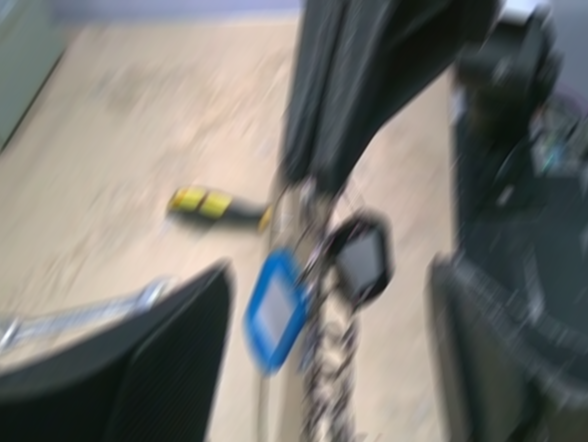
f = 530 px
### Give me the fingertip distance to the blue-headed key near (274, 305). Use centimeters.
2 centimeters

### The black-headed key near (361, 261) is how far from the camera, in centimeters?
15 centimeters

